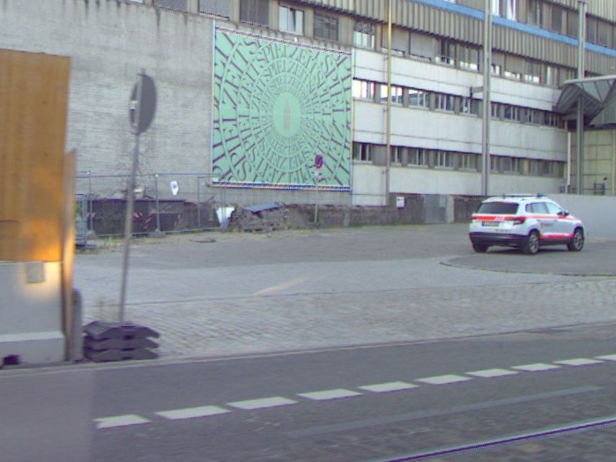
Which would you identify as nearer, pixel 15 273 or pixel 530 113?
pixel 15 273

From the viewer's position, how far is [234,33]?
37.0 metres

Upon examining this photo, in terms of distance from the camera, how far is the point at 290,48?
1567 inches

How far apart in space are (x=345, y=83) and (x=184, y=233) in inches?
751

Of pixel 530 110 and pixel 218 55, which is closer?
pixel 218 55

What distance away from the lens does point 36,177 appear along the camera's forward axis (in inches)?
329

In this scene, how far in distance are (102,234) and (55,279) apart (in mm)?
14416

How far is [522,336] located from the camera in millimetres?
11416

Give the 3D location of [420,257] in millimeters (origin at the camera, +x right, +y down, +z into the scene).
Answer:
(2721, 613, 23181)

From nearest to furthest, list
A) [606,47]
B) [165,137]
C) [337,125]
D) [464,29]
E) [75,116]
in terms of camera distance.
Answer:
[75,116] → [165,137] → [337,125] → [464,29] → [606,47]

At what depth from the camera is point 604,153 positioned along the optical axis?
197 feet

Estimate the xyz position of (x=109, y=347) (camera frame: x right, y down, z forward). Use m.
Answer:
(-2.05, 1.17, 8.82)

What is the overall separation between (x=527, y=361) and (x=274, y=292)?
215 inches

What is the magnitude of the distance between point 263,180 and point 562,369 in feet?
100

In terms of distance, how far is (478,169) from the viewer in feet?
168

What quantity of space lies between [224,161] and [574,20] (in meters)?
32.5

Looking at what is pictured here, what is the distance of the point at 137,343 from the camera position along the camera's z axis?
9114 millimetres

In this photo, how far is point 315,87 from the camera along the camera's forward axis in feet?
136

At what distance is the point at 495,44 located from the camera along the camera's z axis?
2142 inches

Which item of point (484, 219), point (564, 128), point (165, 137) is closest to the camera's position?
point (484, 219)

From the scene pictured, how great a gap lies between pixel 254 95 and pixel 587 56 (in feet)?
109

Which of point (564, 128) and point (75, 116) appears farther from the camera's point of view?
point (564, 128)

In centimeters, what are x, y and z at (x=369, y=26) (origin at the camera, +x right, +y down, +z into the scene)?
(293, -998, 4525)
